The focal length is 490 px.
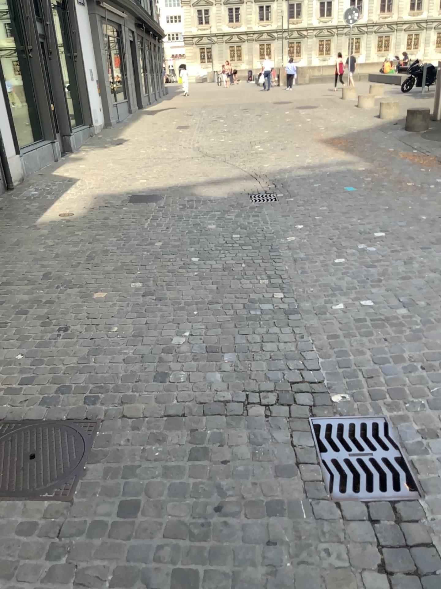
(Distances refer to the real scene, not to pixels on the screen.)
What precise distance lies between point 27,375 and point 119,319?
0.77m

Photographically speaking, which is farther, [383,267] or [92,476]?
[383,267]

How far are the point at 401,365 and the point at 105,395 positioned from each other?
165cm

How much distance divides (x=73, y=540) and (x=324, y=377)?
152 cm

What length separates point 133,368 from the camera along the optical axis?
285 cm

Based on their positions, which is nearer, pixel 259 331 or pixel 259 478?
pixel 259 478

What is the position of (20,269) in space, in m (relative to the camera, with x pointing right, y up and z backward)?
(-1.78, 0.17, -4.35)

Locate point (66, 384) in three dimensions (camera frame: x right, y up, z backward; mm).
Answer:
(-856, -537, -2725)

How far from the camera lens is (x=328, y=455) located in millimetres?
2195

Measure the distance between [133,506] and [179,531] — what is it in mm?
228

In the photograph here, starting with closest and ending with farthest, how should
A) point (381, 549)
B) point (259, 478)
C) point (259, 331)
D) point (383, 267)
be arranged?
point (381, 549) → point (259, 478) → point (259, 331) → point (383, 267)

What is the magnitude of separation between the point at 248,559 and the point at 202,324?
1.76m

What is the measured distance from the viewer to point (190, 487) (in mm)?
2006

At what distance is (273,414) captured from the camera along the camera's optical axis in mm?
2445

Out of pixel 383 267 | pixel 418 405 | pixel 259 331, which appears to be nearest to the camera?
pixel 418 405

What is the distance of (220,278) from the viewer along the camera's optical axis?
13.2 ft

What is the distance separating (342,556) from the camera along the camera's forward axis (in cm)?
171

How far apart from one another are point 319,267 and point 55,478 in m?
2.80

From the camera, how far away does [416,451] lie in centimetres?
216

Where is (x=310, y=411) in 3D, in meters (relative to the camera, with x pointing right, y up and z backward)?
(0.46, -0.63, -2.46)

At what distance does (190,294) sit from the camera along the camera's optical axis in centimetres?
376

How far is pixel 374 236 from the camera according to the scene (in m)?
4.73

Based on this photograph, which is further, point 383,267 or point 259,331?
point 383,267
